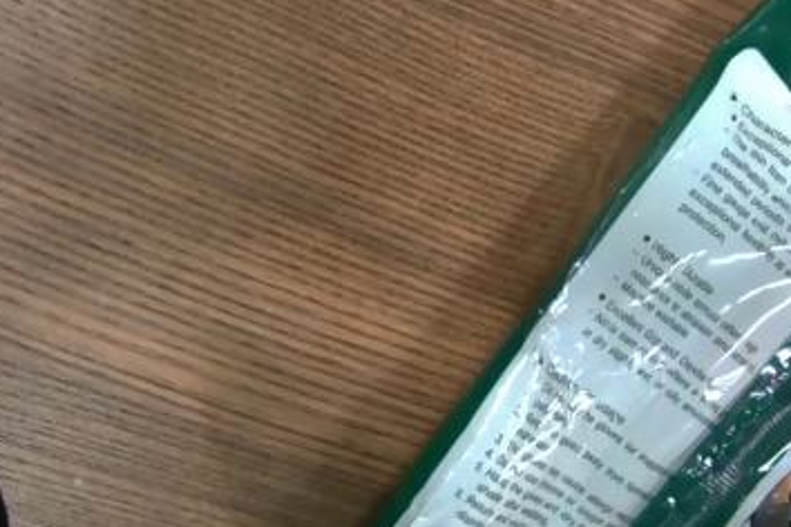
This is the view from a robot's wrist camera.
How far away along the pointing direction is the packet at [749, 356] from the gripper fingertips? (Unit: inches)
About 2.3 in, forward only.
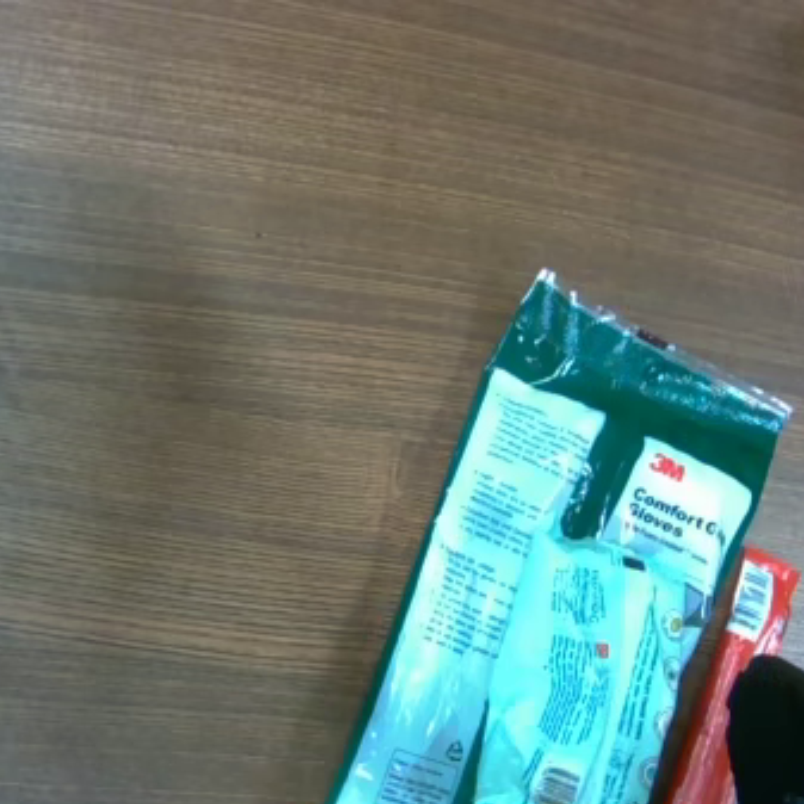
How far away along the pointing direction is the package at [564, 623] from the gripper fingertips? (Unit: inches)
About 6.1 in, forward only.
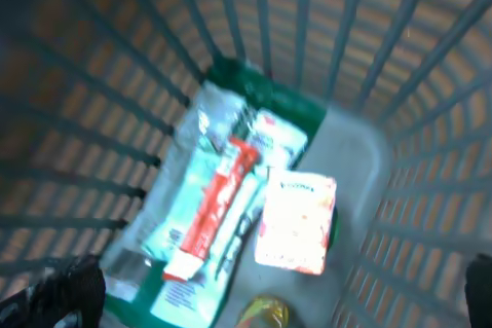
How far away along the pointing direction is the white-and-red packet from the gripper fingertips? (Unit: inches)
About 5.1 in, forward only.
